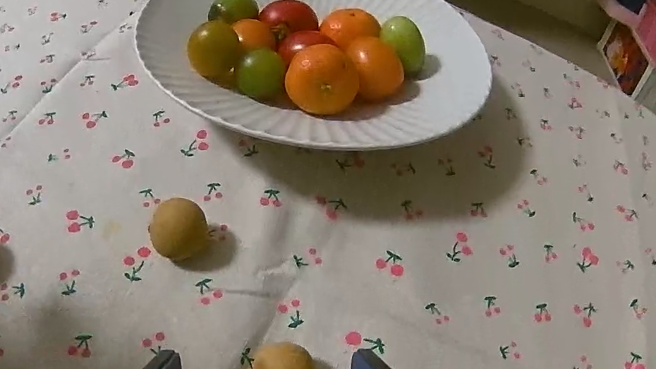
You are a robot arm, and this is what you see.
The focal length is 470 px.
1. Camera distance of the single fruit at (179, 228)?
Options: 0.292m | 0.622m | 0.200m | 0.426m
0.200m
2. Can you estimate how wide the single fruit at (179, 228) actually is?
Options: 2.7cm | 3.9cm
2.7cm
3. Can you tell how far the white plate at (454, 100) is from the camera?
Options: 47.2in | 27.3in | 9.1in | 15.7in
9.1in
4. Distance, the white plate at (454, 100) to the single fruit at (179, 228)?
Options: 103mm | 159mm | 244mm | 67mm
159mm
